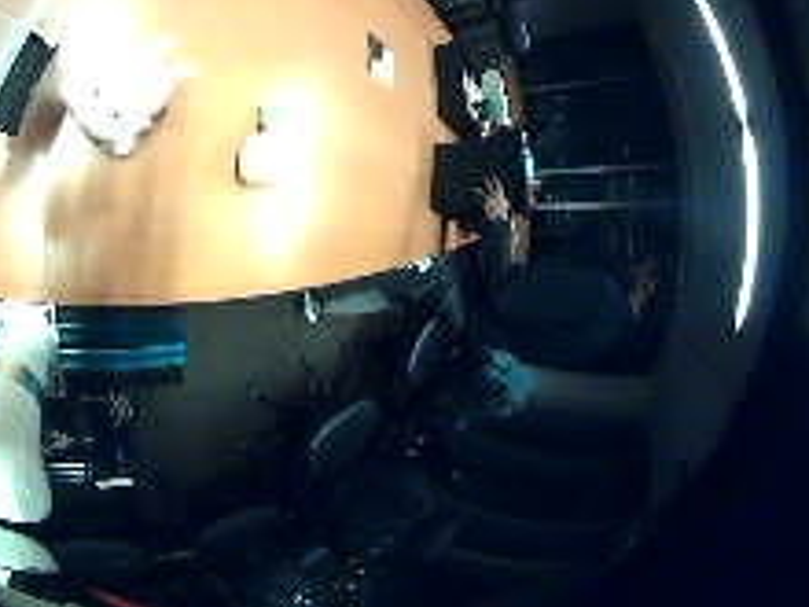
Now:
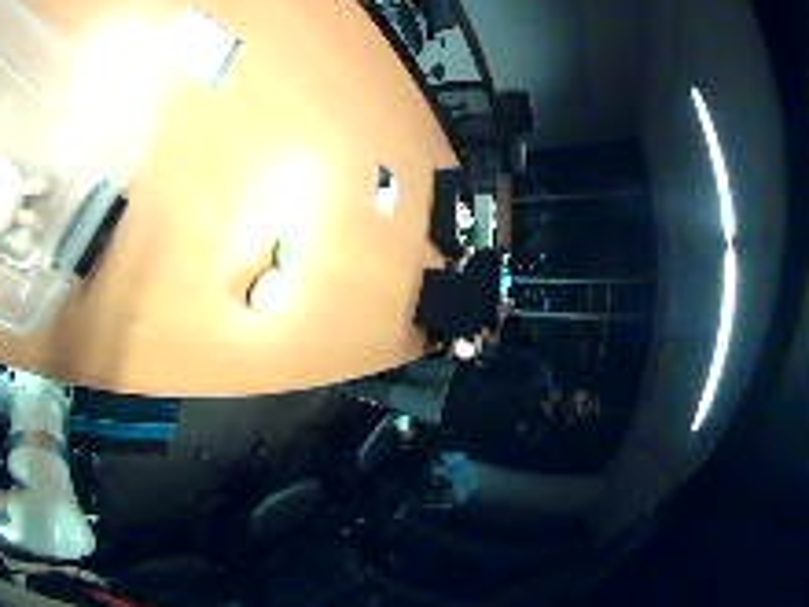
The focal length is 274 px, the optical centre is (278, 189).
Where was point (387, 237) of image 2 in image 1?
[389, 112]
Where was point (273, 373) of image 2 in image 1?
[287, 266]
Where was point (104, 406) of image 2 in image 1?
[98, 334]
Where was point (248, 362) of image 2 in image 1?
[252, 253]
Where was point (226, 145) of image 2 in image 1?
[176, 12]
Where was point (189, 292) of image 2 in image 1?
[162, 173]
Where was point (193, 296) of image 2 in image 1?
[167, 176]
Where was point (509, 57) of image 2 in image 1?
out of view
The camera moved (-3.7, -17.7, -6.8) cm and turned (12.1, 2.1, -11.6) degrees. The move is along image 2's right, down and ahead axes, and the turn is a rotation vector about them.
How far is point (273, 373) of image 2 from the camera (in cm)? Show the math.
Match in image 1: (287, 266)
Lens distortion: too large to triangulate
Estimated depth ≈ 61.9 cm
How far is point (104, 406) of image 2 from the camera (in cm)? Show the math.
Match in image 1: (98, 334)
Lens distortion: too large to triangulate
Estimated depth ≈ 40.3 cm
